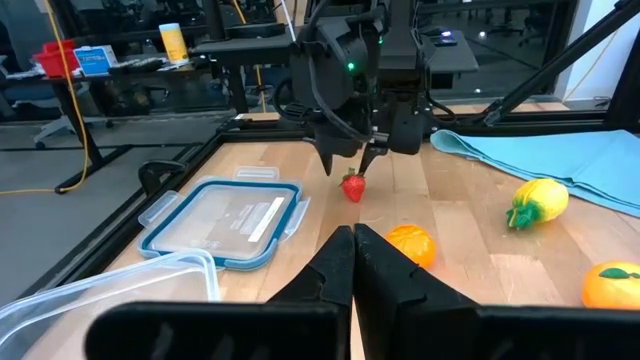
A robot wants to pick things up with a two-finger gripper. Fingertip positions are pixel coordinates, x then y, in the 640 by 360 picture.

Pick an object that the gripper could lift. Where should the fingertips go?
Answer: [[503, 197], [571, 224]]

